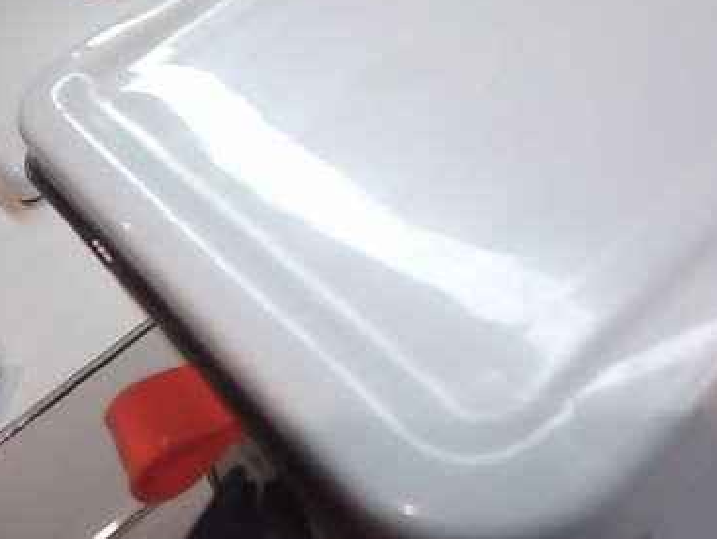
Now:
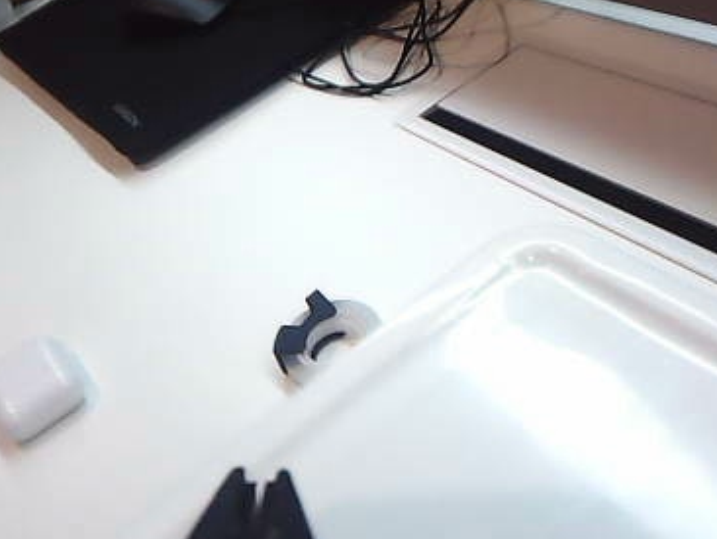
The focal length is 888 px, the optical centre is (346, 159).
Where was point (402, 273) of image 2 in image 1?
hidden
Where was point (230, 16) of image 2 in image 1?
out of view
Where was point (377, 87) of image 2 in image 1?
out of view
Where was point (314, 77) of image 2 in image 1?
out of view
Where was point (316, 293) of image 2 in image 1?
hidden
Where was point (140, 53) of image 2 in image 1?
out of view
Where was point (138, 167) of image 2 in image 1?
out of view
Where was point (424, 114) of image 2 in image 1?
out of view
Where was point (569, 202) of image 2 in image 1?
out of view
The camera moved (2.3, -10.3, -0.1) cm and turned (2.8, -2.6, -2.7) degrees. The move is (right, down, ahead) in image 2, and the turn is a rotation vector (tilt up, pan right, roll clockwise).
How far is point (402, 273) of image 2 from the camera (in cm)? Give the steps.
Same point in image 1: hidden, so can't triangulate
Depth by eye: about 45.0 cm
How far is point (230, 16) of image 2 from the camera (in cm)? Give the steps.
Same point in image 1: out of view, so can't triangulate
Depth by eye: about 72.4 cm
